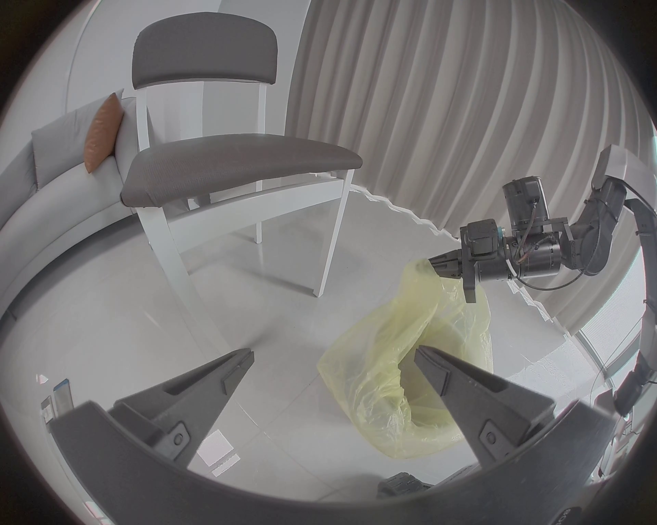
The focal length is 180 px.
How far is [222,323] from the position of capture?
44.1 centimetres

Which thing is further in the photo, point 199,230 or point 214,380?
point 199,230

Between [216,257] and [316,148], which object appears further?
[216,257]

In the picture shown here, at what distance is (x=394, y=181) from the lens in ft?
3.947

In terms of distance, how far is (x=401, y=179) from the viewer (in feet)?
3.721

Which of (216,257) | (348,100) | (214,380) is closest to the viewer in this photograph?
(214,380)

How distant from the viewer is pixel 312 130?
1368mm

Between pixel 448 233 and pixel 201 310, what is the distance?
143.4 centimetres

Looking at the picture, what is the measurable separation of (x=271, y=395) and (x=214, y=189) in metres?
0.430

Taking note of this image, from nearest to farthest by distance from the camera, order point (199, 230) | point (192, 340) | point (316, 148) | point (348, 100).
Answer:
point (199, 230), point (316, 148), point (192, 340), point (348, 100)

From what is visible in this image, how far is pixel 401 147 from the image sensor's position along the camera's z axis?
1.075 m

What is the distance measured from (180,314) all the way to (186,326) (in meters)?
0.051

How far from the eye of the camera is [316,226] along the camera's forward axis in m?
0.866

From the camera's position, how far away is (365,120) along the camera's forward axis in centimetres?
108.3

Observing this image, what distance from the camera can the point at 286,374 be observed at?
0.388m

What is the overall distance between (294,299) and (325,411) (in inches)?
12.85

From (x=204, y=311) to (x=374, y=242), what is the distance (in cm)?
77.8

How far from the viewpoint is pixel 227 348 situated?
0.327 m

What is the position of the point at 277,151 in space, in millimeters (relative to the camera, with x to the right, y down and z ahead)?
(-62, -135, 191)

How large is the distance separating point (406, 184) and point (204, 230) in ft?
4.233

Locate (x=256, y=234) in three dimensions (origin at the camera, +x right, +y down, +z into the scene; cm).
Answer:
(-28.3, -11.0, 67.1)

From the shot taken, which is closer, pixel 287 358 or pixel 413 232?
pixel 287 358

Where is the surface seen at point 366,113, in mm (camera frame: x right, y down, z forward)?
(278, -1089, 1057)
